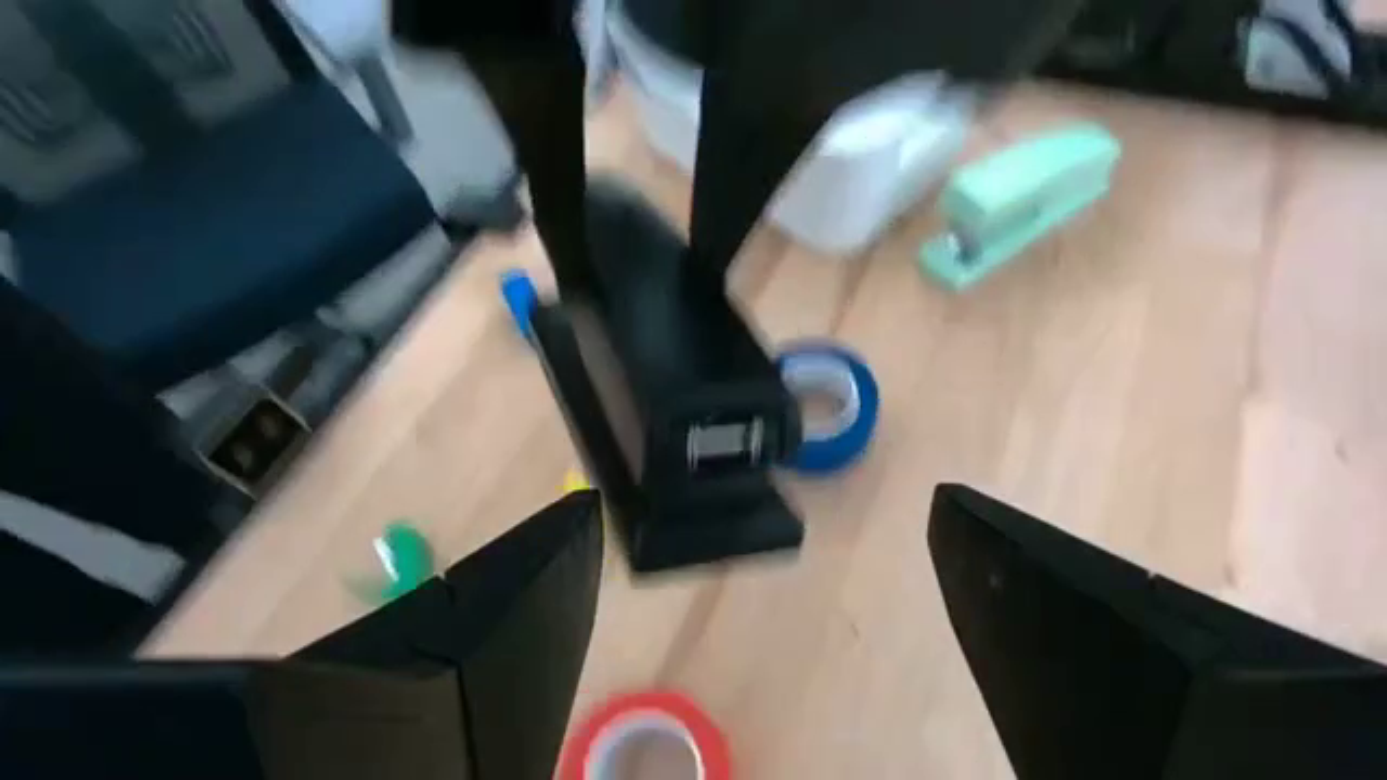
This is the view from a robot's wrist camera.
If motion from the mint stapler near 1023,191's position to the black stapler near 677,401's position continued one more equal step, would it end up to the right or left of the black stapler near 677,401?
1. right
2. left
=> 2. left
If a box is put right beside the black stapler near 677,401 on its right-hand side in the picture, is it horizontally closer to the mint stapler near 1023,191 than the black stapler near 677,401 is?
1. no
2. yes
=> 2. yes
